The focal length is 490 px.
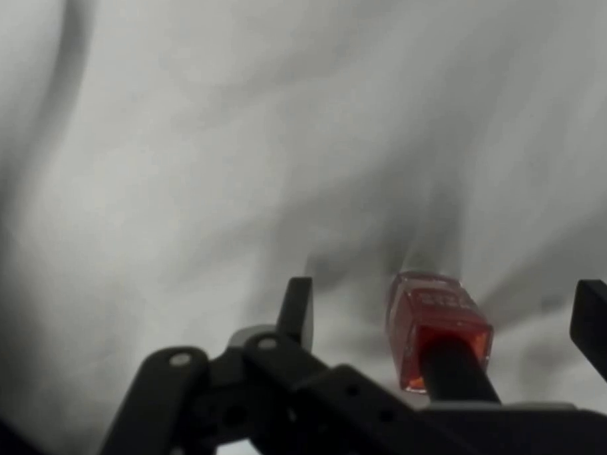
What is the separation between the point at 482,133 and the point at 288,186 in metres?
0.075

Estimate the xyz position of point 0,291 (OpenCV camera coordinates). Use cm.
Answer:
(-11.8, 2.5, 20.6)

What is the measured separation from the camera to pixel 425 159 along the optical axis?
0.179 m

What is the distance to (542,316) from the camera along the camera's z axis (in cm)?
18.9

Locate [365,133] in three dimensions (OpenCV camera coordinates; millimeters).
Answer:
(23, -35, 179)

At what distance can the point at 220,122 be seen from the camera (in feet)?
0.600

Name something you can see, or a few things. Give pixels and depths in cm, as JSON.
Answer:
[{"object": "red nail polish bottle", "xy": [440, 310], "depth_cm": 15.7}]

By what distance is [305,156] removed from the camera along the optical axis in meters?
0.183

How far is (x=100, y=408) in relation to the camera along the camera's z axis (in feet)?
0.703

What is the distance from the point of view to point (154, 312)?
0.202 m

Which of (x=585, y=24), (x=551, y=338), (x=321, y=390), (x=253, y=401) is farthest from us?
(x=551, y=338)

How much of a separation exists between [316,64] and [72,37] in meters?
0.086

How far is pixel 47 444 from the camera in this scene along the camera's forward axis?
0.724 ft

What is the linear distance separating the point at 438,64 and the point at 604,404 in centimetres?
15.8

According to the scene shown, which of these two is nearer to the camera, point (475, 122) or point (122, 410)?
point (122, 410)

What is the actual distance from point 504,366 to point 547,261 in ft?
0.156

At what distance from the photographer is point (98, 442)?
0.717ft

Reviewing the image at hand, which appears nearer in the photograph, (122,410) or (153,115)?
(122,410)
